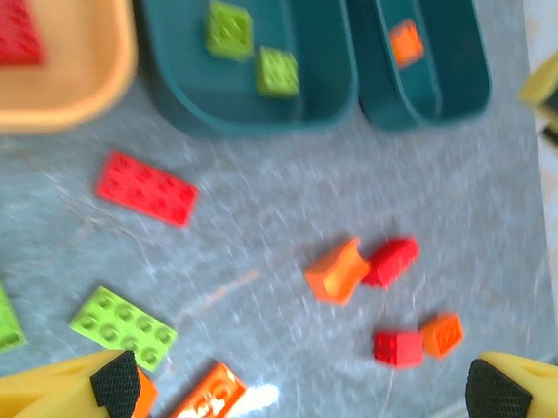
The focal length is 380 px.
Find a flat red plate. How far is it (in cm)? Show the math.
Location: (147, 190)
Edge pixels: (102, 171), (192, 209)
Apparent size = sqrt((192 - 102)^2 + (209 - 171)^2) = 98 px
Real size ≈ 6.5 cm
Distance from the camera = focal length * real size / apparent size = 380 * 6.5 / 98 = 25.2 cm
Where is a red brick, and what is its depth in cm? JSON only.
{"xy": [12, 32], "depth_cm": 22.7}
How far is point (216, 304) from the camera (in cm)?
30.7
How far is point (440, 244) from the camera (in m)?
0.469
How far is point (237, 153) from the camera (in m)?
0.327
